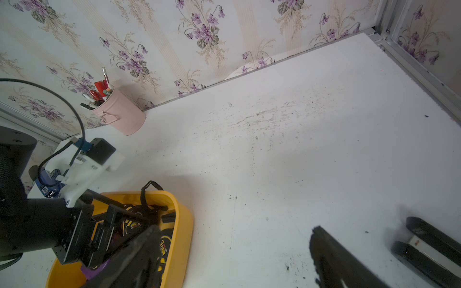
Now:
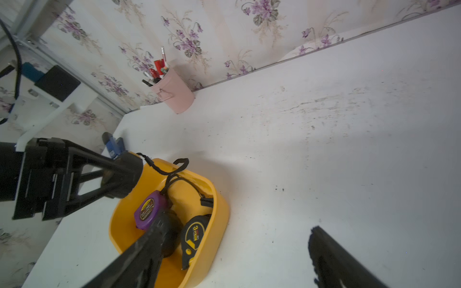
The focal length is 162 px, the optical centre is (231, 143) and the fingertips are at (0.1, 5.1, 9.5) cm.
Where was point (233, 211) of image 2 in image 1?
[194, 225]
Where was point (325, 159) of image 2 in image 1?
[268, 165]
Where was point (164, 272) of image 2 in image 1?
out of view
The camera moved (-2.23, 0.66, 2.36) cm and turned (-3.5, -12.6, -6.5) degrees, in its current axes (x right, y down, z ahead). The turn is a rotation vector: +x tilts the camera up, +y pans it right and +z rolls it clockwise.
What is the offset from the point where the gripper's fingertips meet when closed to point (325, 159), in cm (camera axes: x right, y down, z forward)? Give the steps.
Match in image 1: (268, 165)
Lens distortion: small
With the camera's turn undone = (268, 165) rotated by (3.5, 12.6, 6.5) degrees = (305, 163)
Shift in x = 305 − 325 = -20 px
Pixels from centre = 305 − 231 = 74 px
Depth = (focal length × move right − pixels from centre × move ahead) ÷ shift = (162 × (-2.23) − 74 × 2.36) ÷ (-20) = (-361.26 − 174.64) ÷ (-20) = -535.9 ÷ (-20) = 26.8 cm
Right of the camera = (x − centre x) × depth ÷ focal length = (325 − 231) × 26.8 ÷ 162 = 15.6 cm
Down from the camera = (y − centre y) × depth ÷ focal length = (159 − 143) × 26.8 ÷ 162 = 2.6 cm
From the fingertips = (right, down, depth) − fingertips = (15.6, 2.6, 26.8) − (0.1, 5.1, 9.5) = (15.5, -2.5, 17.3) cm
Would closing now pinch that exact spot? no
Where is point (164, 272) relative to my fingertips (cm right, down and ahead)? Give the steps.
Match in image 1: out of view, so can't triangulate
Estimated depth ≈ 26.8 cm
Right of the camera ≈ -11.2 cm
Down from the camera ≈ 20.0 cm
From the fingertips = (right, down, depth) − fingertips = (-11.2, 20.0, 26.8) − (0.1, 5.1, 9.5) = (-11.3, 14.9, 17.3) cm
Would closing now pinch that exact spot? no
